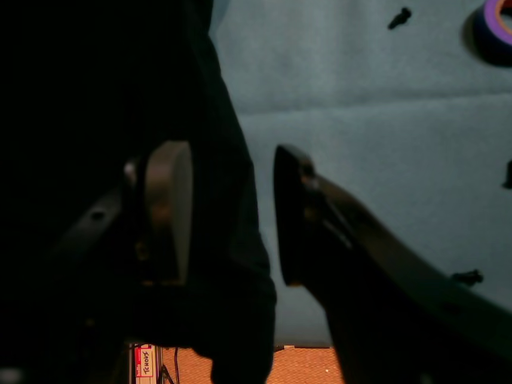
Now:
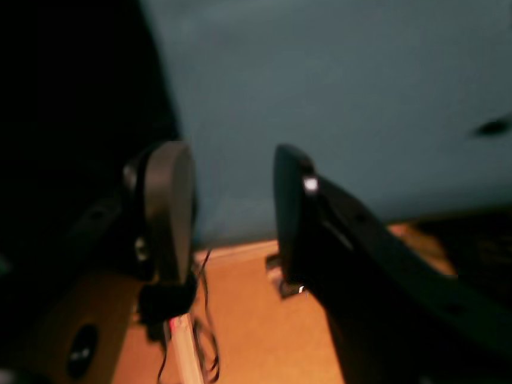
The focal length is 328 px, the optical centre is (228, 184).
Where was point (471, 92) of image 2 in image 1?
[443, 240]
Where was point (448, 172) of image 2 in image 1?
hidden
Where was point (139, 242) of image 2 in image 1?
on the gripper
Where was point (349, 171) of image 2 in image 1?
hidden
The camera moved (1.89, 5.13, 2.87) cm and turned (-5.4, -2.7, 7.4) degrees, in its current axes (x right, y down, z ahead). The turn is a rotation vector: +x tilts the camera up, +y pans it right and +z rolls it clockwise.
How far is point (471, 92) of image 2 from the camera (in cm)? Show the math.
Same point in image 1: (443, 240)
Lens distortion: small
With the camera's turn undone = (443, 240) rotated by (5.4, 2.7, -7.4) degrees = (468, 180)
Parallax in y = 180 - 92 = 88 px
Pixels from centre = 180 - 184 = -4 px
Depth = (focal length * move down - pixels from centre * move ahead) / parallax = (328 * 5.13 - (-4) * 2.87) / 88 = (1682.64 - (-11.48)) / 88 = 1694.12 / 88 = 19.3 cm
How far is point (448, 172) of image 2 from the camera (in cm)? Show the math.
Same point in image 1: hidden, so can't triangulate
Depth by eye ≈ 18.8 cm
